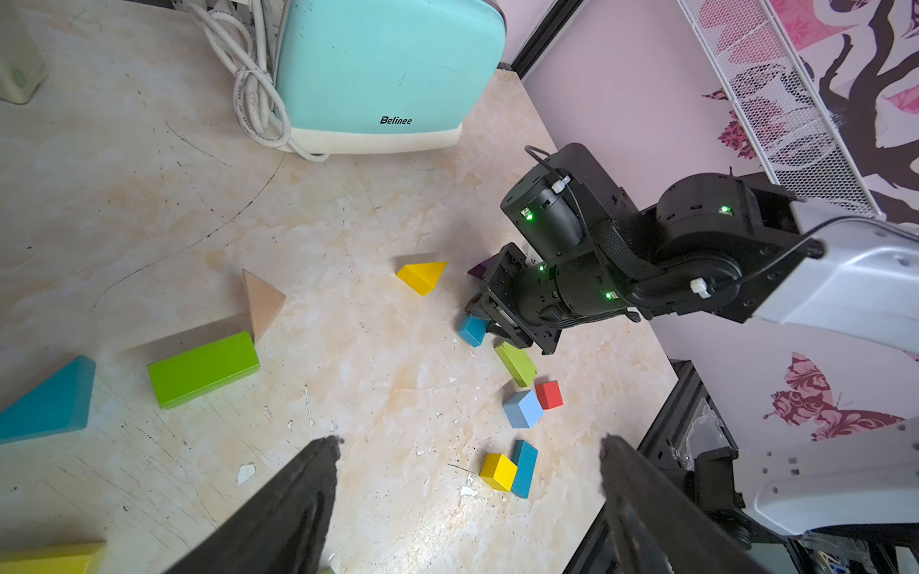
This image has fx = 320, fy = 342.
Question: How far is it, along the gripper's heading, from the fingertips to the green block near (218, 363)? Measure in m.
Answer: That'd be 0.120 m.

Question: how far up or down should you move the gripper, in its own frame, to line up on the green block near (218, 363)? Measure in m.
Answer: The gripper's vertical error to the green block near (218, 363), expressed in its own frame, is 0.073 m down.

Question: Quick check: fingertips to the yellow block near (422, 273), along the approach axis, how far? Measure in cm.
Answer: 26.4 cm along the approach axis.

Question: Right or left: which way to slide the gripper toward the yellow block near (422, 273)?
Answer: That's left.

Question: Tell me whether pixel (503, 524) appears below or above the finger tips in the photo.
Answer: Pixel (503, 524) appears below the finger tips in the photo.

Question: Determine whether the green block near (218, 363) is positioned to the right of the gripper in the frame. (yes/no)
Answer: no

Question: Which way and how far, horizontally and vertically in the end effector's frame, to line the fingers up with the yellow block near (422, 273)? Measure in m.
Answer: Shift 0.045 m to the left and 0.075 m down.

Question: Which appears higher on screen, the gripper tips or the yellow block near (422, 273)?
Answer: In the 2D image, the yellow block near (422, 273) appears higher than the gripper tips.

